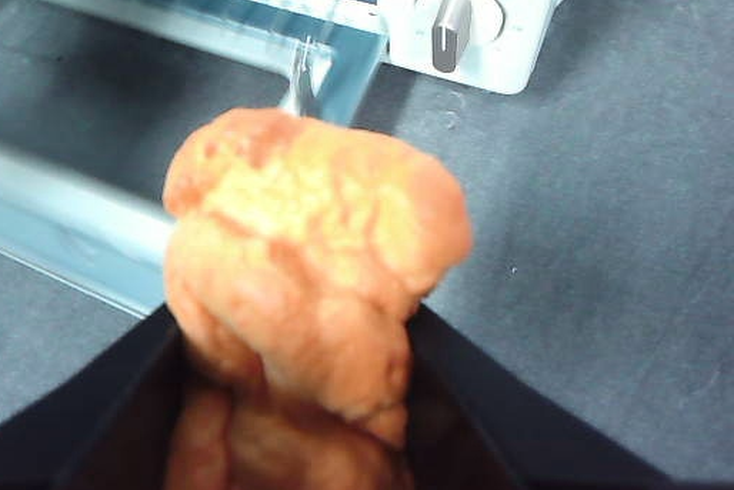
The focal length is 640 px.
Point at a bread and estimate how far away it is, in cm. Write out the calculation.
Pixel: (306, 255)
Edge pixels: (167, 302), (419, 302)
Span in pixels = 419 - 167 = 252 px
True span ~ 3.8 cm
Depth = focal length * true span / span in pixels = 640 * 3.8 / 252 = 9.7 cm
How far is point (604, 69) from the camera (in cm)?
32.5
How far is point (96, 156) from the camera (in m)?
0.356
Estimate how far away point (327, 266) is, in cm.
9.1
